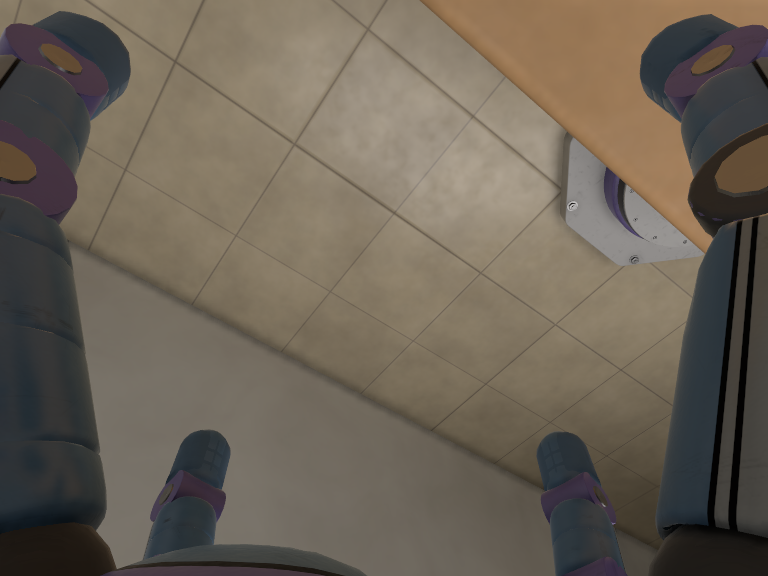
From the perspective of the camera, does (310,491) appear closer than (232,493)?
No

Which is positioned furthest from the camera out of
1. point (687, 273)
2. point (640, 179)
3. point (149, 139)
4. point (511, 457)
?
point (511, 457)

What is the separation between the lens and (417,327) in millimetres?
1443

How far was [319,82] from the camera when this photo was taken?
1072mm

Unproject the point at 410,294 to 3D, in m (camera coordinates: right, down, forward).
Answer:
(0.076, 0.019, 1.378)

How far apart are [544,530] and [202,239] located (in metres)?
1.489

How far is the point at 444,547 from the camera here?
1.348 m

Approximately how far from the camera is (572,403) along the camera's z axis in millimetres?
1614

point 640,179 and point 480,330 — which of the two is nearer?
point 640,179

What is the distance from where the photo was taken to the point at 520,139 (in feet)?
3.737

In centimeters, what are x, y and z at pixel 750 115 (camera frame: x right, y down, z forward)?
(6.3, -3.0, 8.3)

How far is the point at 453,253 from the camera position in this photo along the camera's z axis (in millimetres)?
1306

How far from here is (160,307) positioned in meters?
1.321

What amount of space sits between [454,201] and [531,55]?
96.3cm

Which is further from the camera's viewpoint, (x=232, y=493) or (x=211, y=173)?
(x=211, y=173)

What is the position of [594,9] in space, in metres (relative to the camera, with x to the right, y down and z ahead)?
(0.113, -0.149, 0.258)

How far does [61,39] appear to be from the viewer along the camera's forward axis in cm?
10.6

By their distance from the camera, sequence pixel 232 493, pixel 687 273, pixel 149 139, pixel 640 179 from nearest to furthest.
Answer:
pixel 640 179, pixel 232 493, pixel 149 139, pixel 687 273

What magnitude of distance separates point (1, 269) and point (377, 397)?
62.31 inches

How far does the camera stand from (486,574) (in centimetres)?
137.5

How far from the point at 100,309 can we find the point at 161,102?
20.62 inches

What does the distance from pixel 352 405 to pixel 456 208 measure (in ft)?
2.313

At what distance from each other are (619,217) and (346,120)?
0.680 metres
